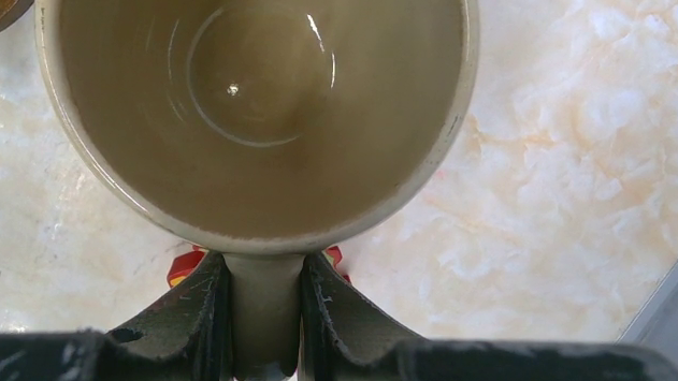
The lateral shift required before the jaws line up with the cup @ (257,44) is 5 mm to the left.
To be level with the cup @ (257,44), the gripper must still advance 62 mm.
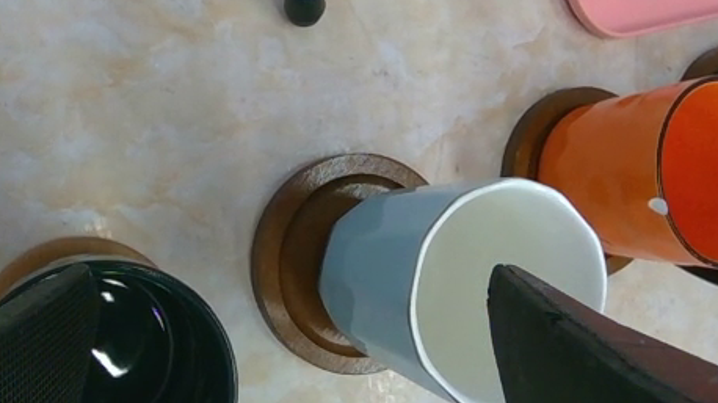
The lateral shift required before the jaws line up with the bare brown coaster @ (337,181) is 22 mm to the right.
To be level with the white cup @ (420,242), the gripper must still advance 51 mm.
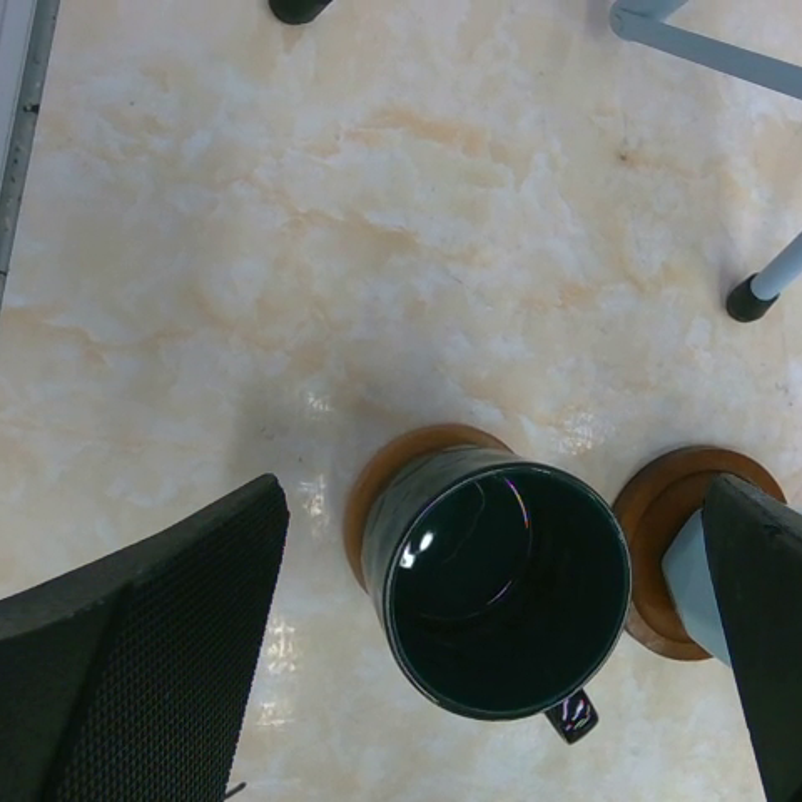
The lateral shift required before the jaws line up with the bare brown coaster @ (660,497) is 82 mm to the right.
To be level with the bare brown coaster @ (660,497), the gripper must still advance 110 mm.
